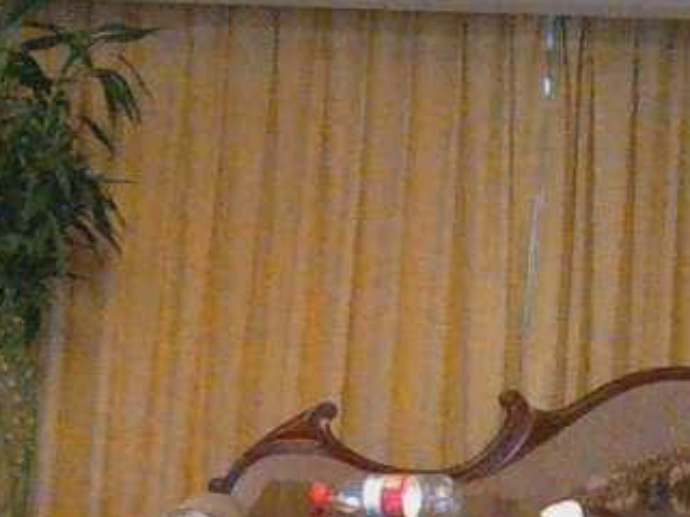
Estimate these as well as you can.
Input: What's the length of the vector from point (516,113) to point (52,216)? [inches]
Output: My estimate is 68.5 inches.
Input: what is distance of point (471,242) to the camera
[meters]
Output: Around 3.198 meters.
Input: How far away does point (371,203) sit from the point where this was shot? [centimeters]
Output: Its depth is about 321.2 centimeters.
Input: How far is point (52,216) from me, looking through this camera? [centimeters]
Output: Close to 244.1 centimeters.
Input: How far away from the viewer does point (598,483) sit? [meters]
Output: It's about 2.377 meters away.
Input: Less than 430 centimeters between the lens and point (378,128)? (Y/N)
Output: Y
